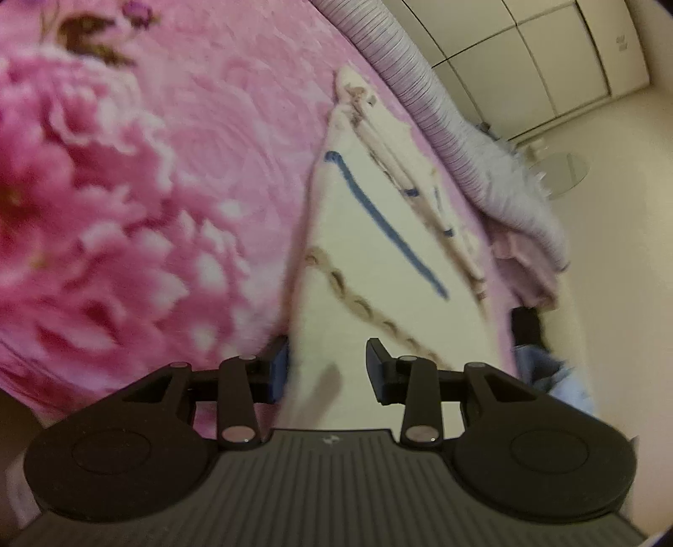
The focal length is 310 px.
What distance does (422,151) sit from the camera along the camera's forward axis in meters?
0.702

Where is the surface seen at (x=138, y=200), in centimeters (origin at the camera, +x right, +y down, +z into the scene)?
(-8.3, -3.3, 11.6)

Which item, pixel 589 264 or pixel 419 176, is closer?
pixel 419 176

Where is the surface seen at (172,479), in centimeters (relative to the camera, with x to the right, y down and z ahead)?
(-2.9, 3.8, 4.5)

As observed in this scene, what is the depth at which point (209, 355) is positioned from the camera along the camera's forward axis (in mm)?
127

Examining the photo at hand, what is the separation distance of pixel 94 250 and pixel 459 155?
91.8 cm

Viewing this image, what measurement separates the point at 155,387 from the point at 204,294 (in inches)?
2.34

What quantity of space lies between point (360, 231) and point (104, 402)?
21.4 cm

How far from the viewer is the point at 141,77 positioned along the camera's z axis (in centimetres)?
13.1

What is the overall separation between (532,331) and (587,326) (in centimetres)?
64.1

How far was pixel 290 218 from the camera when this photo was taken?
0.204 m

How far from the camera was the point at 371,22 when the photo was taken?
571 millimetres

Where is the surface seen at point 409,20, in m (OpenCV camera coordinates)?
(0.507, -1.619, 1.474)

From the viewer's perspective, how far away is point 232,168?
0.174 meters

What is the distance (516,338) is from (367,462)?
3.309ft

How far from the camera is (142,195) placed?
11.9 cm

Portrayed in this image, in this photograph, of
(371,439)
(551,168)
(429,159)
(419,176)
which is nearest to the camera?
(371,439)

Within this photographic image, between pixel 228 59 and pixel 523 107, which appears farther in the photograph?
pixel 523 107

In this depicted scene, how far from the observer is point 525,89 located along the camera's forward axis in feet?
5.575

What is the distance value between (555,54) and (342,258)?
100.89 inches

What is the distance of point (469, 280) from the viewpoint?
0.516 meters

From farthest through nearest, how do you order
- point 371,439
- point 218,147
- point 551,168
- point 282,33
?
1. point 551,168
2. point 282,33
3. point 218,147
4. point 371,439

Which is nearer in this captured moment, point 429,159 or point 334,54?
point 334,54
